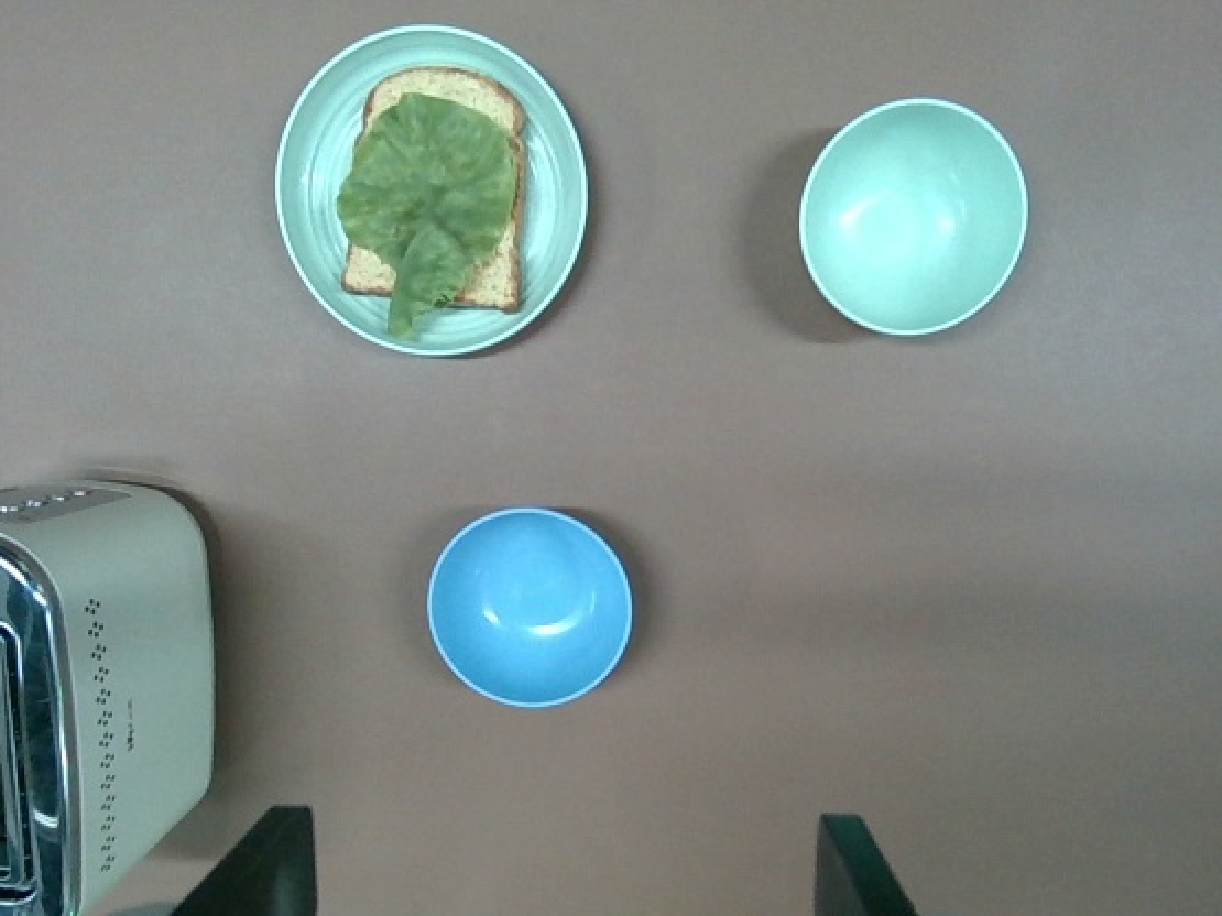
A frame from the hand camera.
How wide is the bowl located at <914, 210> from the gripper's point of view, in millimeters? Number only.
135
